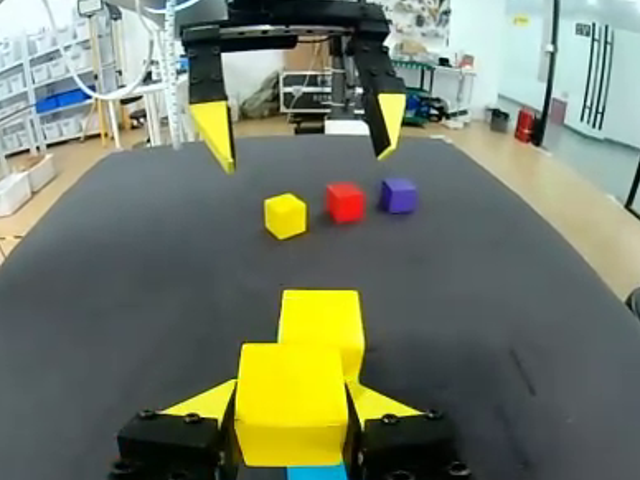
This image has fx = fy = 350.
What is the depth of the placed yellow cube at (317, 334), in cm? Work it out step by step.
Actual size ≈ 3.1 cm
Edge pixels: (277, 334), (363, 334)
Size in pixels = 363 − 277 = 86 px
Distance from the camera = focal length × actual size / size in pixels = 350 × 3.1 / 86 = 12.6 cm
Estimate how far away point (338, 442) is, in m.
0.086
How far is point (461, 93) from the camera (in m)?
3.936
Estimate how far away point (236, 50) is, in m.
0.199
